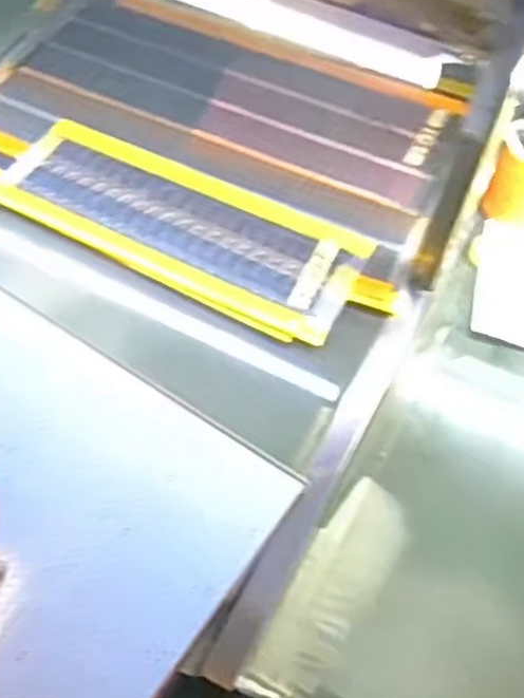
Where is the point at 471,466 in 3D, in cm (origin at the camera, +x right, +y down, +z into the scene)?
(22.6, 12.7, 83.9)

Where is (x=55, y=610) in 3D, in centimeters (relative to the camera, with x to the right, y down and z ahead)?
(-17.7, 22.5, 65.0)

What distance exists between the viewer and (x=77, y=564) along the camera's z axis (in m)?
0.678

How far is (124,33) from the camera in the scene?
1.121 metres

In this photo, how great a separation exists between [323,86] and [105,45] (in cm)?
32.1

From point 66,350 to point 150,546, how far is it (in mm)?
266

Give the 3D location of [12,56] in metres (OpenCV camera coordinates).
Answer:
(-0.354, -0.414, 1.089)

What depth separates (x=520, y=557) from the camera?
0.824 metres

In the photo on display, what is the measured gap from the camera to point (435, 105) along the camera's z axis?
1052mm

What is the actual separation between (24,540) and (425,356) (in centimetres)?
48.2

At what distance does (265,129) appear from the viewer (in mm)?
1033

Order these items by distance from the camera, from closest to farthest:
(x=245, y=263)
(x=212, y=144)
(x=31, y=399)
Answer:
(x=31, y=399), (x=245, y=263), (x=212, y=144)

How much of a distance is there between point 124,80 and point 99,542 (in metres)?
0.694

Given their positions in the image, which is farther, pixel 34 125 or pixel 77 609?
pixel 34 125

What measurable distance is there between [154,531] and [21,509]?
12.4 cm

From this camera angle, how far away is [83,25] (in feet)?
3.709

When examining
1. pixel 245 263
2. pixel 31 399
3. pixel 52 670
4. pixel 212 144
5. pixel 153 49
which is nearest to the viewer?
pixel 52 670

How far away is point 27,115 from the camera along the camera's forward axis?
1.017m

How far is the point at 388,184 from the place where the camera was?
1.000 metres

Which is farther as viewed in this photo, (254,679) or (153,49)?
(153,49)

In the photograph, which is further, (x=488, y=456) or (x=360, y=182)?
(x=360, y=182)

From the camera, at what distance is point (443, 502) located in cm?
86.5

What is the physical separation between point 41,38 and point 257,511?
78.7 cm
